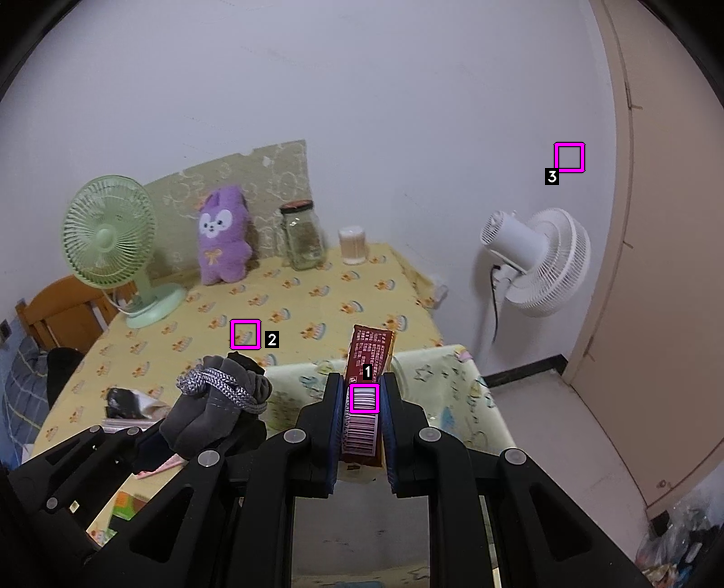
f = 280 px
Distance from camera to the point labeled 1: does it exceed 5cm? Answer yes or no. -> yes
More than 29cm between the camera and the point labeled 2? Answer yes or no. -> yes
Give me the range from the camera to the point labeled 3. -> 59cm
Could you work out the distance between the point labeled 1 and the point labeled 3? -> 96cm
